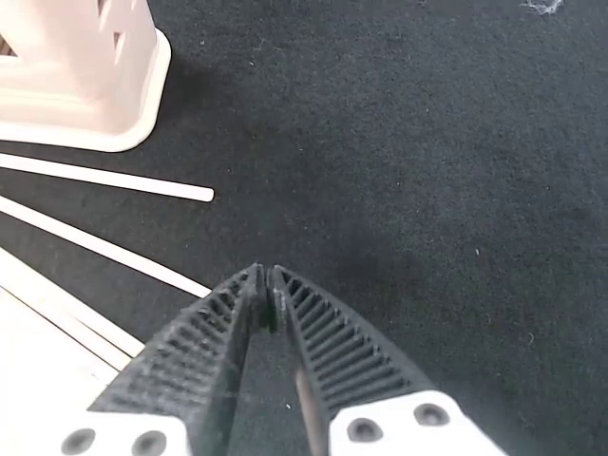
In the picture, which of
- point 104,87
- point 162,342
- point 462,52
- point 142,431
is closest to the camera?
point 142,431

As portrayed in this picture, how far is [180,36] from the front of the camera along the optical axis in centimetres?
22.8

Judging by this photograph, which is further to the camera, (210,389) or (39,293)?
(39,293)

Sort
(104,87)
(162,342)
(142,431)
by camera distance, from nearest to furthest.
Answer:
1. (142,431)
2. (162,342)
3. (104,87)

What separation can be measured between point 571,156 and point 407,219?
3.54 inches

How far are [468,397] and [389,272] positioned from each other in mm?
57

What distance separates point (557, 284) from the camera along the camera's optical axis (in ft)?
0.62

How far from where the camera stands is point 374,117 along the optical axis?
0.705 ft

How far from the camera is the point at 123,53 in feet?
0.57

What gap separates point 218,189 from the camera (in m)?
0.20

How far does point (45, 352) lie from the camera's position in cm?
17.2

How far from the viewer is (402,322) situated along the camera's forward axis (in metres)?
0.18

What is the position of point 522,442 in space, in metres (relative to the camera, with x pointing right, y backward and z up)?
(0.086, -0.166, -0.084)

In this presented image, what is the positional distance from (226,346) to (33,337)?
0.387ft

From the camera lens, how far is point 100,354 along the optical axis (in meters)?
0.17

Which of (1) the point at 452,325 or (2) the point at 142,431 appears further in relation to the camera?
(1) the point at 452,325

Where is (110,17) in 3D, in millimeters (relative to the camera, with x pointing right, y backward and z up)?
(-69, -159, 75)

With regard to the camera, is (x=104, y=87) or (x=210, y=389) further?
(x=104, y=87)

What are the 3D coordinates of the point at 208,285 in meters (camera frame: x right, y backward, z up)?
(-0.038, -0.183, -0.027)

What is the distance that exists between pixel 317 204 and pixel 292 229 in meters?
0.02

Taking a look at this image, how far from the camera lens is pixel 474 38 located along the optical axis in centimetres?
23.4

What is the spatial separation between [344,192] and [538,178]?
0.09 m

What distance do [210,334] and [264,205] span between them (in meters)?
0.10
